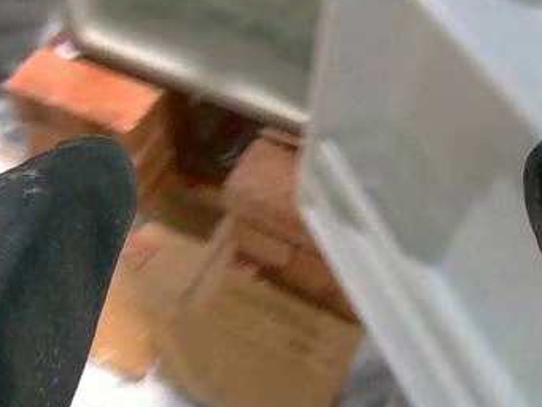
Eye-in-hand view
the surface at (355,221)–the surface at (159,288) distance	39.8 cm
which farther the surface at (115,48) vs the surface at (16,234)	The surface at (115,48)
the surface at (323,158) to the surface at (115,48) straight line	40.4 cm
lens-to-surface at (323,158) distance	59.1 cm
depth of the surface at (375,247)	58.2 cm
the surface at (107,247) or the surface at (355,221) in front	The surface at (107,247)
